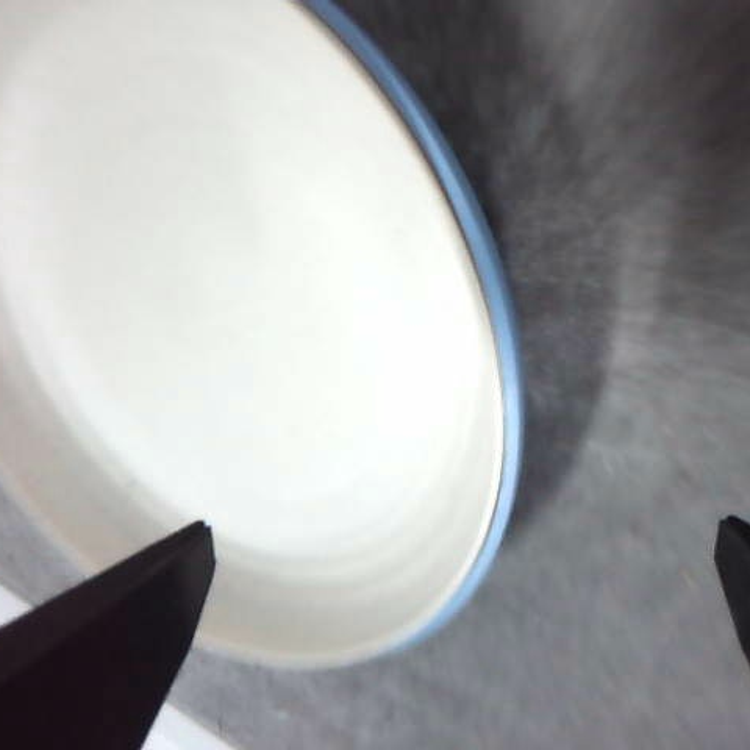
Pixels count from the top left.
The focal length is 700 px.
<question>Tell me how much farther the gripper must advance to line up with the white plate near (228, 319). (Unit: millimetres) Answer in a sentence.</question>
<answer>The approach-axis offset between the TCP and the white plate near (228, 319) is 91 mm.</answer>
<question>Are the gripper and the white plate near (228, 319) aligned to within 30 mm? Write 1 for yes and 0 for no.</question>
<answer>0</answer>
